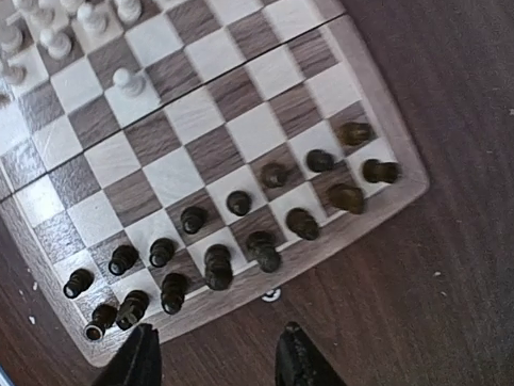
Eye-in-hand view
Where does the white pawn at (x=59, y=44) sit, left or right, with respect to the gripper?
left
Along the line the hand is pointing, how far ahead of the fingertips does the white pawn at (x=59, y=44) lie?
169 mm
